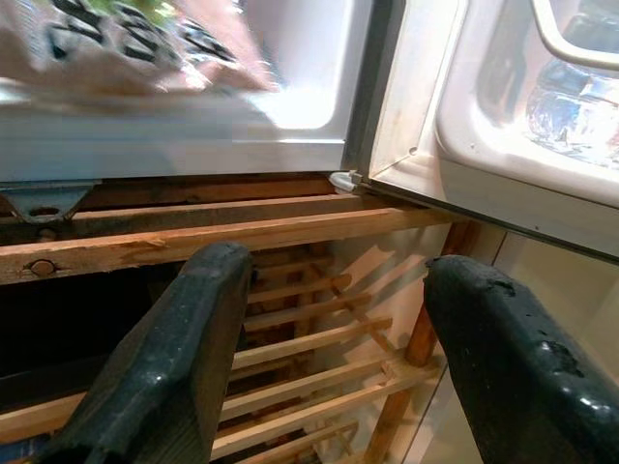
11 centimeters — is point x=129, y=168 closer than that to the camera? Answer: no
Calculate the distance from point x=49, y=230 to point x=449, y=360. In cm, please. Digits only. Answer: 18.7
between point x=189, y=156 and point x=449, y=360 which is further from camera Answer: point x=189, y=156
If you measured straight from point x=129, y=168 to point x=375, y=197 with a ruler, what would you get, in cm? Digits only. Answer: 15.9
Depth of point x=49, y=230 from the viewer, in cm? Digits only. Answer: 18.6
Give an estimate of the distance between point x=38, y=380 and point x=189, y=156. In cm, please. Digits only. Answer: 19.8
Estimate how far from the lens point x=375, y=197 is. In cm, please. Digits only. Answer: 27.4
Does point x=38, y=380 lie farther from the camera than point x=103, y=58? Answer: yes
